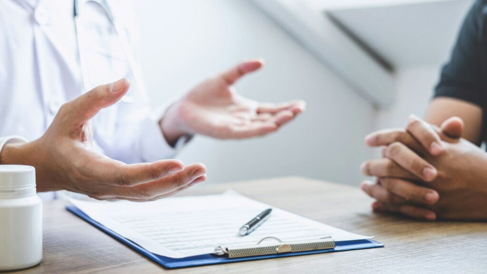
1. Estimate the physical length of the blue clipboard @ 211,256 from the picture. I need it in m.
0.320 meters
2. From where this photo was taken, how far away is the white paper form in m?
0.853 meters
3. gripper aperture needed for the silver pen in m?
0.011 meters
4. Which object is bigger overall: the white paper form or the metal clip on clipboard @ 276,247?
the white paper form
5. Please estimate how far the white paper form @ 201,222 lies from the blue clipboard @ 211,256. I need it in m.
0.120 meters
